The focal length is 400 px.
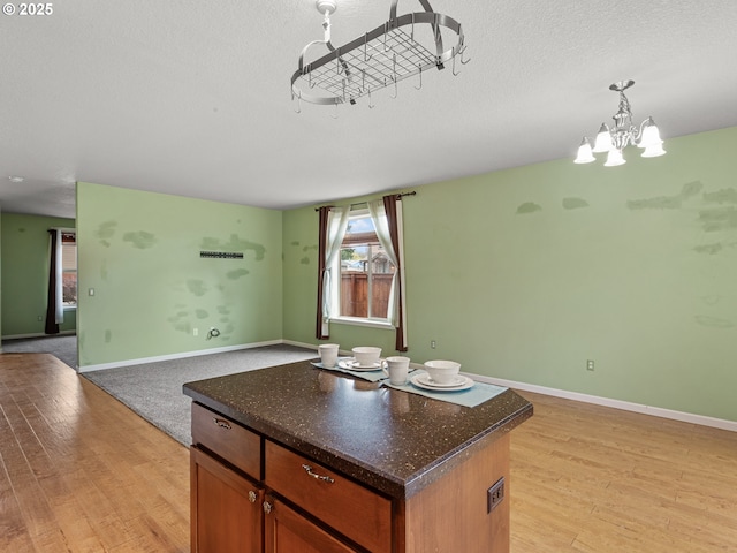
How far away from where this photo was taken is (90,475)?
2.66m

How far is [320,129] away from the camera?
136 inches

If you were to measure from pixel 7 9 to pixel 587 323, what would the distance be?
192 inches

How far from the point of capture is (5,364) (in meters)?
5.89

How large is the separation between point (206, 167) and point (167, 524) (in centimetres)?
369

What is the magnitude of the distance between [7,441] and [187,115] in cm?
296

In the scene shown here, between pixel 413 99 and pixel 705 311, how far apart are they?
3124 millimetres

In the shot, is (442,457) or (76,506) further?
(76,506)

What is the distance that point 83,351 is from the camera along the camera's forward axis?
532cm

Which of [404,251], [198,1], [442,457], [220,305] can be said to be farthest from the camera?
[220,305]

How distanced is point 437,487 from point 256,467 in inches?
24.2

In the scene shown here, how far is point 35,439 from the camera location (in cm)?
321

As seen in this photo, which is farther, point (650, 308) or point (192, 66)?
point (650, 308)

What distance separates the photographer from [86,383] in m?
4.86

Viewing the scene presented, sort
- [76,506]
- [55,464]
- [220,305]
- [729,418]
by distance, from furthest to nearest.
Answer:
[220,305]
[729,418]
[55,464]
[76,506]

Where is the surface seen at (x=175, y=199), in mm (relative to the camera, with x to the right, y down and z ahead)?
(-3009, -1195, 6207)

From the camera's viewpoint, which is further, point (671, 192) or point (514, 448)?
point (671, 192)

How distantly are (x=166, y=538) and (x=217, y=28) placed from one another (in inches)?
103

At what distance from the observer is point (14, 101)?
283cm

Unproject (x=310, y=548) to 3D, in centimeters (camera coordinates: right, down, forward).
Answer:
(-16, 77, 112)

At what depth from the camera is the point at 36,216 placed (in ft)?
28.0

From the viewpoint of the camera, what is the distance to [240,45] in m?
2.19

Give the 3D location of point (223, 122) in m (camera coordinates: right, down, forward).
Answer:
(-1.20, -1.27, 3.29)
